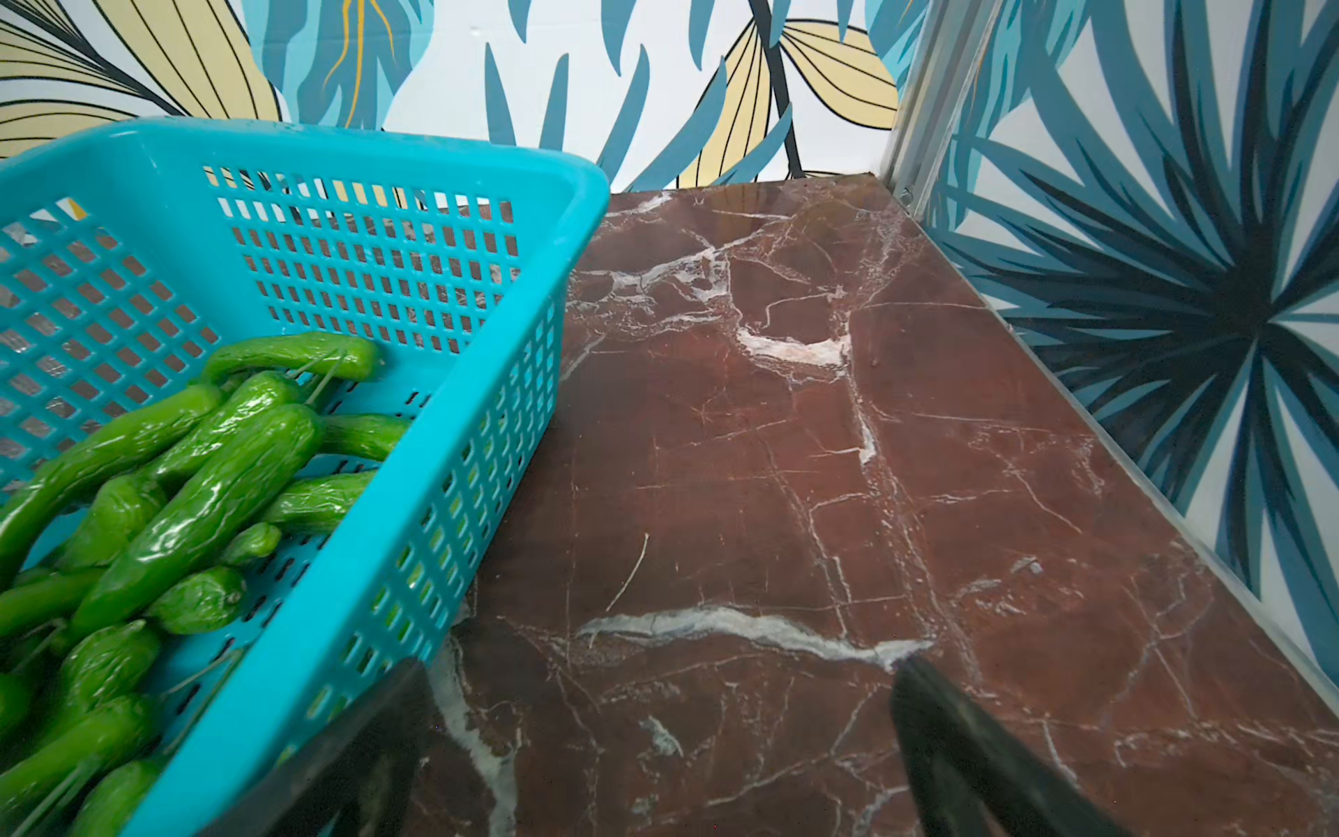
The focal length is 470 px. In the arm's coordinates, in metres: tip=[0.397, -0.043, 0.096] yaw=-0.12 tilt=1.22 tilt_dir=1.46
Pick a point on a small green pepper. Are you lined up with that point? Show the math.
Small green pepper: at (328, 353)
Where the gripper would land if lowered vertically: (665, 759)
Error right in the image: about -0.172 m
Error up in the image: about 0.155 m
Image right, in the arm's axes = (cos(yaw), sin(yaw)) = (cos(-0.12), sin(-0.12)) = (0.993, -0.120)
Image up, in the arm's axes = (-sin(yaw), cos(yaw)) = (0.120, 0.993)
Move = error right * image right + error up * image up = -0.172 * (0.993, -0.120) + 0.155 * (0.120, 0.993) = (-0.152, 0.175) m
New position = tip + move = (0.397, -0.043) + (-0.152, 0.175) = (0.245, 0.132) m
Length of the move = sqrt((-0.152)^2 + 0.175^2) = 0.232 m
Lined up (within 0.02 m)? 0.232 >= 0.02, so no
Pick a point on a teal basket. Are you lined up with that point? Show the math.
Teal basket: at (188, 236)
Where the gripper would land if lowered vertically: (665, 759)
Error right in the image: about -0.246 m
Error up in the image: about 0.197 m
Image right, in the arm's axes = (cos(yaw), sin(yaw)) = (cos(-0.12), sin(-0.12)) = (0.993, -0.120)
Image up, in the arm's axes = (-sin(yaw), cos(yaw)) = (0.120, 0.993)
Move = error right * image right + error up * image up = -0.246 * (0.993, -0.120) + 0.197 * (0.120, 0.993) = (-0.221, 0.225) m
New position = tip + move = (0.397, -0.043) + (-0.221, 0.225) = (0.176, 0.182) m
Length of the move = sqrt((-0.221)^2 + 0.225^2) = 0.315 m
Lined up (within 0.02 m)? 0.315 >= 0.02, so no
